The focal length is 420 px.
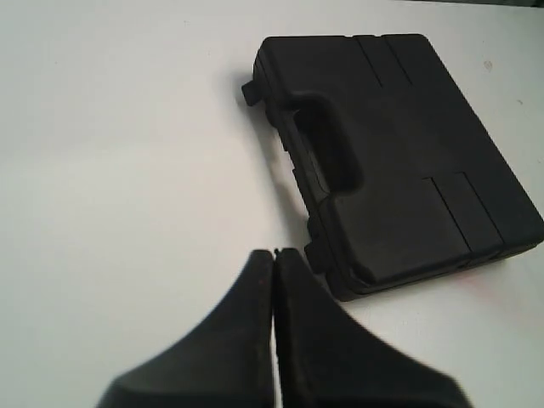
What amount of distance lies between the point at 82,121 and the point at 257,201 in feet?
0.581

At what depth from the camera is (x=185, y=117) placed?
1.371 feet

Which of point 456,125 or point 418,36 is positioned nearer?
point 456,125

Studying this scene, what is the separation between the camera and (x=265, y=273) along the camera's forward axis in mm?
99

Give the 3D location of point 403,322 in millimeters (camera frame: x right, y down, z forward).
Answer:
(116, 120, 367)

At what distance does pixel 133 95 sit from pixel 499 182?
0.363 meters

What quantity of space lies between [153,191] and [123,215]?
0.108 ft

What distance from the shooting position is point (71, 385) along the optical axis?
287mm

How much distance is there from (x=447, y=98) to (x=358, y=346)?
0.428 metres

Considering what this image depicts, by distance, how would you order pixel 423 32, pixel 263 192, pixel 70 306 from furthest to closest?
1. pixel 423 32
2. pixel 263 192
3. pixel 70 306

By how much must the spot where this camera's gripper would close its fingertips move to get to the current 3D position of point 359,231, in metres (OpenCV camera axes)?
(0.070, 0.005, 0.216)

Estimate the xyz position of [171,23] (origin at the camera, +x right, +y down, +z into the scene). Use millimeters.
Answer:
(-113, -184, 478)

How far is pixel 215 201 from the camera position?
0.380 m

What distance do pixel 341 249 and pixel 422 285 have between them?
0.112m

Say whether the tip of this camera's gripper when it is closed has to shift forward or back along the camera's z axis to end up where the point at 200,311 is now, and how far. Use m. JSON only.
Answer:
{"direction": "forward", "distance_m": 0.210}

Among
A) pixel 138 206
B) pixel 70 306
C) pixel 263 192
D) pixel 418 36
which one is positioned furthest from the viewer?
pixel 418 36

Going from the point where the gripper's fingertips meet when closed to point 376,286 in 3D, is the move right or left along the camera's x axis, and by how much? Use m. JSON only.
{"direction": "right", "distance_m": 0.079}

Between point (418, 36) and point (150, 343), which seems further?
point (418, 36)

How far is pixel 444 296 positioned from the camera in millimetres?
390

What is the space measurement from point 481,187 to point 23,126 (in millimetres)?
417

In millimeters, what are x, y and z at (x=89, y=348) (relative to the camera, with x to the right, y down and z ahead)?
(-129, 116, 300)

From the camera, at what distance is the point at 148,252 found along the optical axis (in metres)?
0.343

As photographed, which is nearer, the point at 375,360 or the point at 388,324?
the point at 375,360

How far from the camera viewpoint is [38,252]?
32.3 centimetres

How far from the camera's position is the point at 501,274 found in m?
0.417

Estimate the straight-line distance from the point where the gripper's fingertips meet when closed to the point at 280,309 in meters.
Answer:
0.022

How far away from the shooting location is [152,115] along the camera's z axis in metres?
0.409
